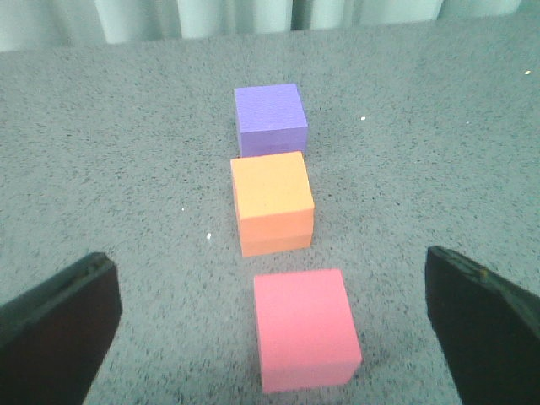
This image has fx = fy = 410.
[INFO] more distant: the spot at (301, 325) or the spot at (22, 37): spot at (22, 37)
[INFO] the spot at (80, 344) z distance from camera (centimetres): 7.9
[INFO] the spot at (301, 325) / the spot at (80, 344) distance (centimetres): 19.4
[INFO] the spot at (381, 51) observed depth (centimetres): 54.5
[INFO] nearest to cam (the spot at (456, 75)|the spot at (397, 304)): spot at (397, 304)
